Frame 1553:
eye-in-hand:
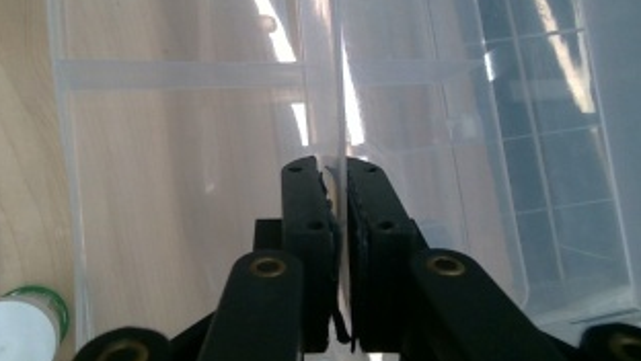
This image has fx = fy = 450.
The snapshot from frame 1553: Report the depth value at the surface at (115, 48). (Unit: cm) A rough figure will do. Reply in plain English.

The surface at (115, 48) has a depth from the camera of 27 centimetres.

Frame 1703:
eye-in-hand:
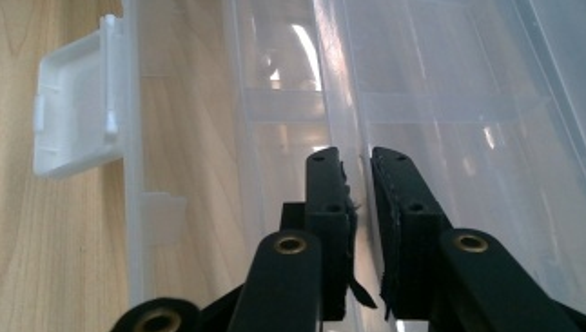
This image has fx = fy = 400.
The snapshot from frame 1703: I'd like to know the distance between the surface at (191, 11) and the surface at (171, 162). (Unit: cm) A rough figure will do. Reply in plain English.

As the crow flies, the surface at (191, 11) to the surface at (171, 162) is 13 centimetres.

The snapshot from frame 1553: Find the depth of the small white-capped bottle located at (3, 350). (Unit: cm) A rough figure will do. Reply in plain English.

The small white-capped bottle located at (3, 350) has a depth from the camera of 19 centimetres.

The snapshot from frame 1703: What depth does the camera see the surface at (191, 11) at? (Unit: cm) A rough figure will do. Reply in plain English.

The camera sees the surface at (191, 11) at a depth of 32 centimetres.

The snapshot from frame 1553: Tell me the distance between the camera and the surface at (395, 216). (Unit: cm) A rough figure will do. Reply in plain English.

From the lens, the surface at (395, 216) is about 8 centimetres away.

